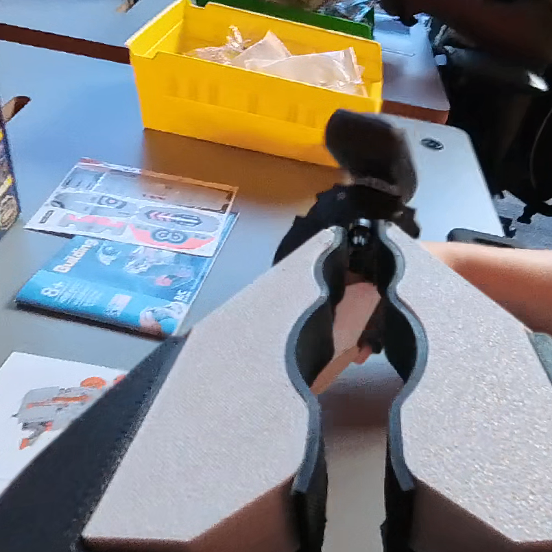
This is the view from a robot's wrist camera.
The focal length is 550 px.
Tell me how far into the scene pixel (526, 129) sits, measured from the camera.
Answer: It's roughly 126cm from the lens.
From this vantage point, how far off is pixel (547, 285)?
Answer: It's 44cm away.
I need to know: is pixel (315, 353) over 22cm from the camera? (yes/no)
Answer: no
